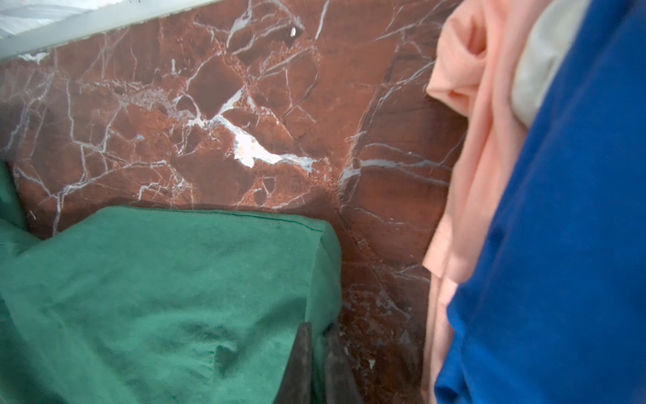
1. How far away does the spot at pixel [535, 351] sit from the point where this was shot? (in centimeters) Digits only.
6.2
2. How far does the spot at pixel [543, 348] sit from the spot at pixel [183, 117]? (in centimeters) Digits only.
23.1
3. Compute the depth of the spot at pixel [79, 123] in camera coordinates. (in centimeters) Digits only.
22.0
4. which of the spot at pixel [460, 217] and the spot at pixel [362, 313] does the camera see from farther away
spot at pixel [362, 313]
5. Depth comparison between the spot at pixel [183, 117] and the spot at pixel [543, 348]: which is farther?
spot at pixel [183, 117]
